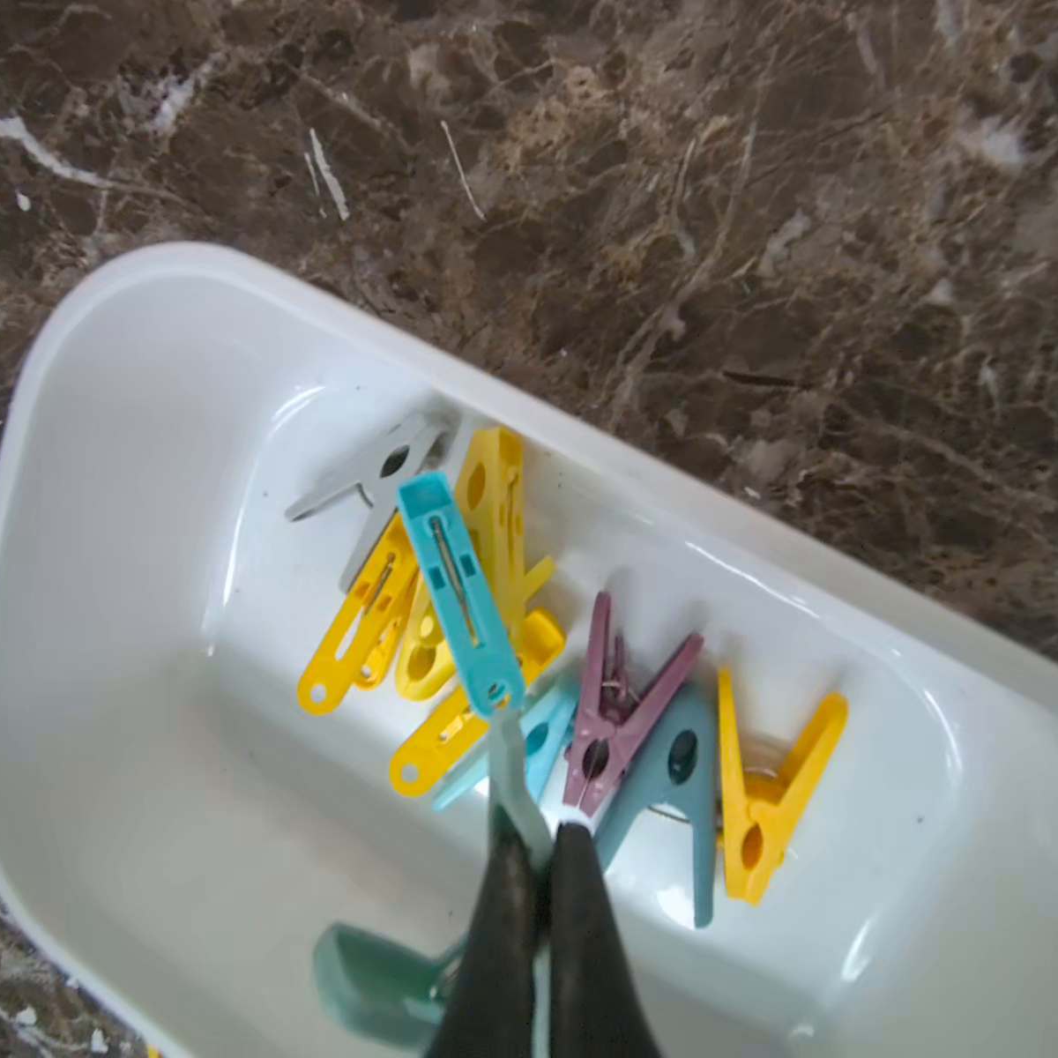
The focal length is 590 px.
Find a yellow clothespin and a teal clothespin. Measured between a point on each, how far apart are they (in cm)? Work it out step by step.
Yellow clothespin: at (764, 802), depth ≈ 14.8 cm
Teal clothespin: at (676, 765), depth ≈ 15.5 cm
Gap in the image plane ≈ 2.1 cm
Depth gap = 15.5 − 14.8 = 0.7 cm
Total distance = √(gap in the image plane² + depth gap²) = √(2.1² + 0.7²) = 2.2 cm
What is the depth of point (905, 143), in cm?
13.7
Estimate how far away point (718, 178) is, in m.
0.15
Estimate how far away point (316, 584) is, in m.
0.19
